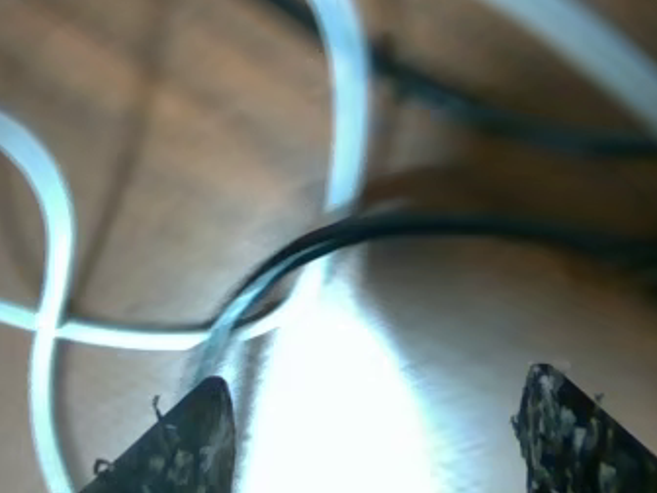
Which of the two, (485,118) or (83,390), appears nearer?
(485,118)

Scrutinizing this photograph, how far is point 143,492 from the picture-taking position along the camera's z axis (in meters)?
0.066

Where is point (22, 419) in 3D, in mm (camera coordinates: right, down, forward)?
(-74, 42, 160)

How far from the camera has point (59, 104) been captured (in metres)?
0.144

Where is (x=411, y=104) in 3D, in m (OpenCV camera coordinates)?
(0.017, -0.028, 0.123)

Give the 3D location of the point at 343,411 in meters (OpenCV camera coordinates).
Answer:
(0.003, 0.035, 0.137)

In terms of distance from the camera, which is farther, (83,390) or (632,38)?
(83,390)

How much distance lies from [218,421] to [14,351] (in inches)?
3.83

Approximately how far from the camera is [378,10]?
0.400 ft

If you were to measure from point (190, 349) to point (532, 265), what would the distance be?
3.00 inches

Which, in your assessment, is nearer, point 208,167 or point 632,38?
point 632,38

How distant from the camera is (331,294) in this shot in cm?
13.4

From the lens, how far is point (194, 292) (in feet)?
0.466

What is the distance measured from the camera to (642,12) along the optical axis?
0.110 m

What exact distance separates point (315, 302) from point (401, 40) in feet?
0.184

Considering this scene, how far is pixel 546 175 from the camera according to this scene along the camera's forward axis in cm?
11.8

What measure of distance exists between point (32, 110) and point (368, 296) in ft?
0.287

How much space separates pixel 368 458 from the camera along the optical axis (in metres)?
0.137

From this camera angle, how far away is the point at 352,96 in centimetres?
12.6

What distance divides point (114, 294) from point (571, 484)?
0.109 meters

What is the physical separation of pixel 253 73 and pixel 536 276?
0.070 m
